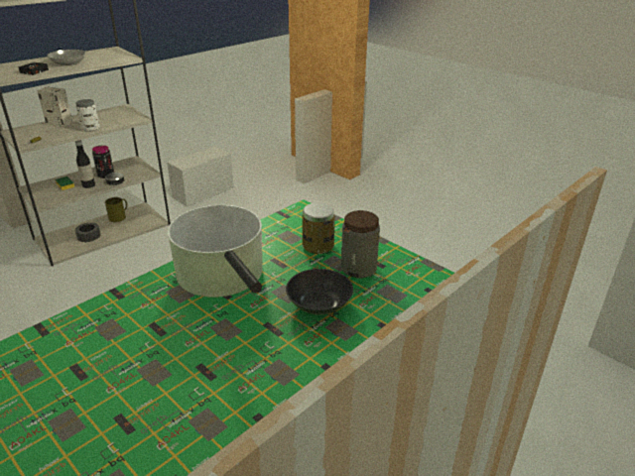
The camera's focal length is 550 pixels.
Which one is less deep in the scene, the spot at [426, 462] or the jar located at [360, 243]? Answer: The spot at [426, 462].
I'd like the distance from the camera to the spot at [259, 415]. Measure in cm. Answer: 91 cm.
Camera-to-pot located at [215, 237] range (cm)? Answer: 131 cm.
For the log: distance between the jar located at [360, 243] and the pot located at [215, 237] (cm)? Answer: 36 cm.
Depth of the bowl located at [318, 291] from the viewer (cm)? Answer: 118 cm.
